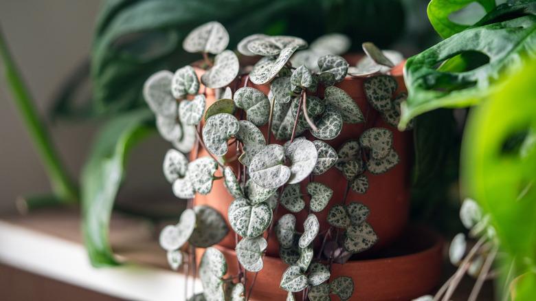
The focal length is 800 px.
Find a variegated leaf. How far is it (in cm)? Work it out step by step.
Pixel: (249, 218)
Endpoints: (228, 213), (270, 222)
Span in the image = sqrt((270 - 228)^2 + (222 - 213)^2) = 43 px
Actual span ≈ 1.8 cm
Depth = focal length * actual span / span in the image = 800 * 1.8 / 43 = 33.5 cm
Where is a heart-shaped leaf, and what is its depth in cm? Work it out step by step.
Pixel: (270, 66)
Endpoints: (251, 80), (296, 47)
Span in the image = sqrt((296 - 251)^2 + (80 - 47)^2) = 56 px
Actual span ≈ 2.4 cm
Depth = focal length * actual span / span in the image = 800 * 2.4 / 56 = 34.3 cm
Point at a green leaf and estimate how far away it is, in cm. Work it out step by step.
Pixel: (107, 179)
Endpoints: (92, 263), (129, 112)
Span in the image = sqrt((129 - 92)^2 + (263 - 112)^2) = 155 px
Actual span ≈ 8.9 cm
Depth = focal length * actual span / span in the image = 800 * 8.9 / 155 = 45.9 cm
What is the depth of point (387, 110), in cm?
34.9
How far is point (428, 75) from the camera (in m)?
0.294
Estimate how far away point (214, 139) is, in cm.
33.7
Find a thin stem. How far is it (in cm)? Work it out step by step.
Pixel: (306, 112)
Endpoints: (302, 91), (313, 130)
Span in the image = sqrt((313 - 302)^2 + (130 - 91)^2) = 41 px
Actual span ≈ 1.7 cm
Depth = focal length * actual span / span in the image = 800 * 1.7 / 41 = 33.2 cm
